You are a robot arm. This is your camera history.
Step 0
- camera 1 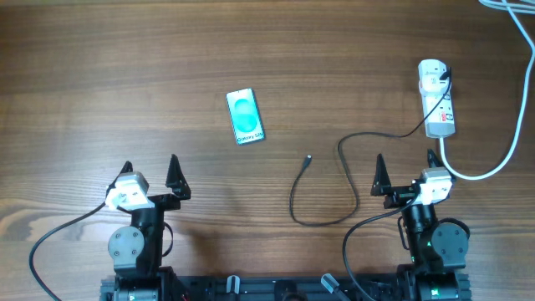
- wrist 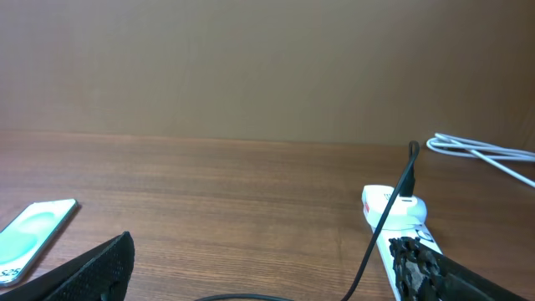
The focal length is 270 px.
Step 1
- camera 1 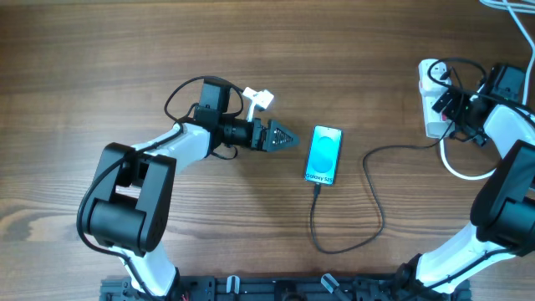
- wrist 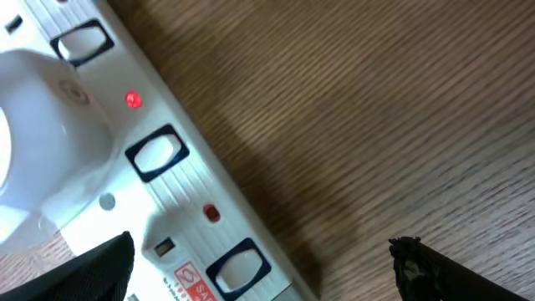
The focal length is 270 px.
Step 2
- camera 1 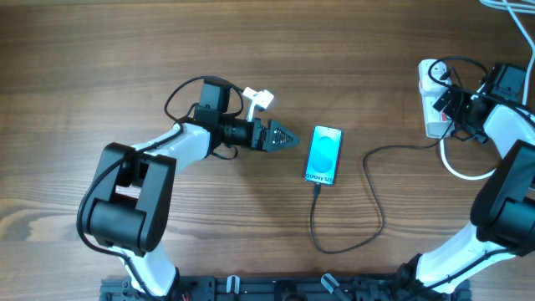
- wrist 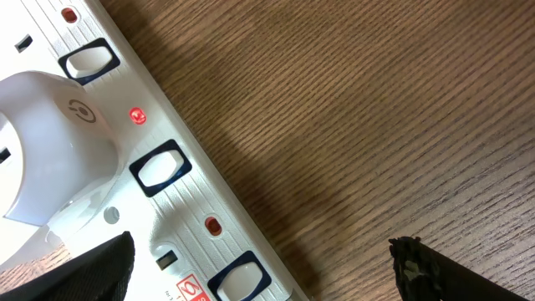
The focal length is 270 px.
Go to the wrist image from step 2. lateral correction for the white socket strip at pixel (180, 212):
left
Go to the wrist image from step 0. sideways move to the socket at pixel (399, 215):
0.160 metres to the right
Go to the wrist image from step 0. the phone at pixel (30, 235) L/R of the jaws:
left
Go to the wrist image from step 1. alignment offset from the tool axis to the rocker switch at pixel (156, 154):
0.042 metres to the left, then 0.026 metres up
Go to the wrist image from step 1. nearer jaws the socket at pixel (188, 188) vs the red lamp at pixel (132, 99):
the socket
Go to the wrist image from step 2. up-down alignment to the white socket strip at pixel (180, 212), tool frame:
0.004 metres up
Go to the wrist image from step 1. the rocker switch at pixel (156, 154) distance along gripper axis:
0.023 metres
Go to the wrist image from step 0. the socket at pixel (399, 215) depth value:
0.321 metres
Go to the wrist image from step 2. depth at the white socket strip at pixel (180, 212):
0.107 metres
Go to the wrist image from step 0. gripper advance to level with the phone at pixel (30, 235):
0.194 metres
